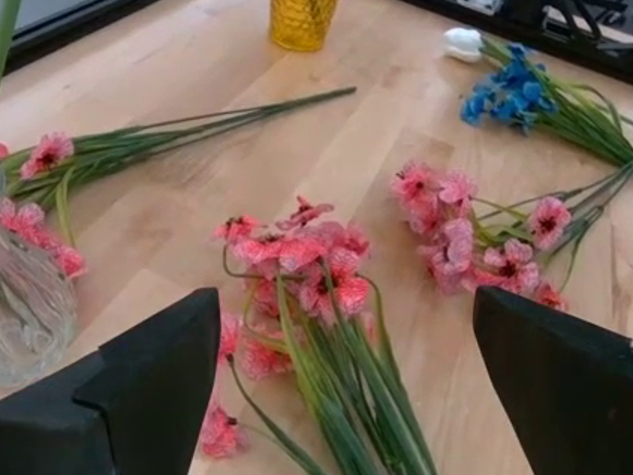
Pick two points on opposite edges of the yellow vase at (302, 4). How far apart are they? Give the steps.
Actual size ≈ 6.5 cm
Opposite edges: (270, 4), (335, 4)
Size in pixels = 335 - 270 = 65 px
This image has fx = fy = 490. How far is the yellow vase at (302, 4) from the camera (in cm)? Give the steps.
Distance from the camera = focal length × actual size / size in pixels = 490 × 6.5 / 65 = 49.0 cm
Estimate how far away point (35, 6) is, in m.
2.150
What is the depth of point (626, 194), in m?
0.426
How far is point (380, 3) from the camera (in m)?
0.620
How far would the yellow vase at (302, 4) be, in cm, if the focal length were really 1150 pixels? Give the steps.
Distance from the camera = focal length × actual size / size in pixels = 1150 × 6.5 / 65 = 115.0 cm
